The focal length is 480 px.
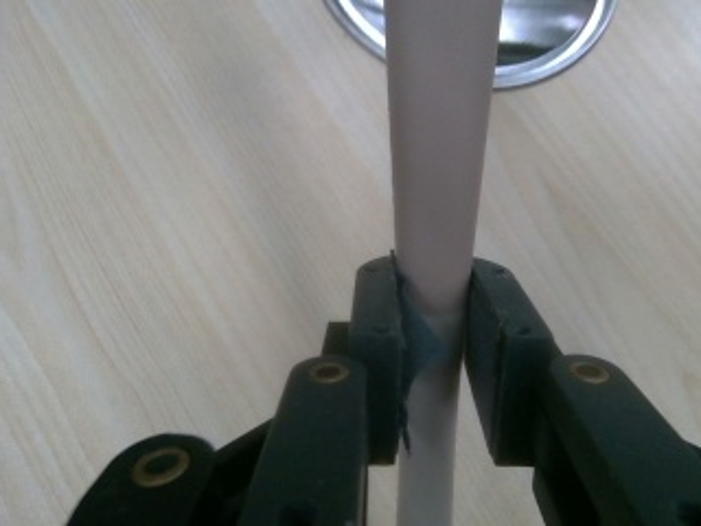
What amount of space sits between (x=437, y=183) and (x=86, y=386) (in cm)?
15.5

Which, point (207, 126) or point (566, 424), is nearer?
point (566, 424)

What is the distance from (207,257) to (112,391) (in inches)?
2.22

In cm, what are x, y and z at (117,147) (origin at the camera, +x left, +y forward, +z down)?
(9.0, 19.0, -4.5)

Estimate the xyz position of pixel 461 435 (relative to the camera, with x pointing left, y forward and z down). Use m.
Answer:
(-0.041, 0.174, 0.064)

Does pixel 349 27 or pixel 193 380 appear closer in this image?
pixel 193 380

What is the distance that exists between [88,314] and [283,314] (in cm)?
6.9

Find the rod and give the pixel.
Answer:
(437,165)

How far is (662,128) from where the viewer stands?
0.671 ft

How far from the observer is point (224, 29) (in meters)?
0.203

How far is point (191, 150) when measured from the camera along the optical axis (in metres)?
0.191

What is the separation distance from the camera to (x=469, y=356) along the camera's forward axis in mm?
92

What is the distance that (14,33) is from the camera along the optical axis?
7.81 inches

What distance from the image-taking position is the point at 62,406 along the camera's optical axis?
0.171 metres

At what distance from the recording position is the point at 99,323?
0.177 m

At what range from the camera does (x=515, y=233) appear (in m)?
0.191

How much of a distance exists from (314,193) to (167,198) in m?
0.056
